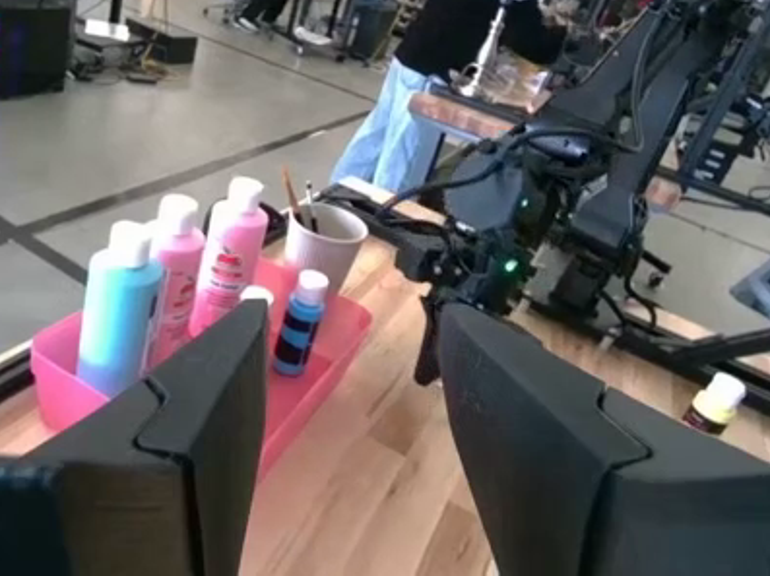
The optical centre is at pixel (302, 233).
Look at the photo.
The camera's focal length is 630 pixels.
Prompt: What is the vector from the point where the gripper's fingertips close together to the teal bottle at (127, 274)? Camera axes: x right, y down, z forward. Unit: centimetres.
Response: (-12.7, 1.0, 31.4)

